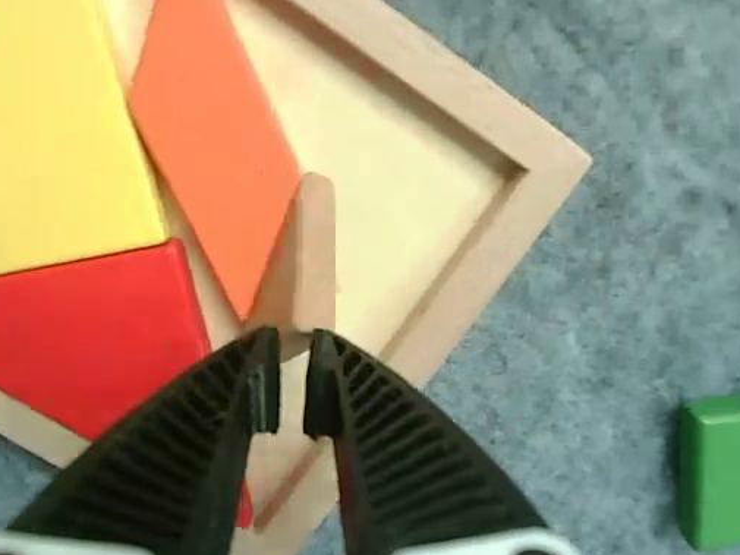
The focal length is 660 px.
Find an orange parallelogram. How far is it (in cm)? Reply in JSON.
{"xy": [211, 120], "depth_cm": 12.9}
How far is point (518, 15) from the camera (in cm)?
13.2
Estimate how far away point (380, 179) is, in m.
0.139
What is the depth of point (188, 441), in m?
0.093
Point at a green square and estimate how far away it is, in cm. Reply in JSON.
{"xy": [730, 472], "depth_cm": 14.7}
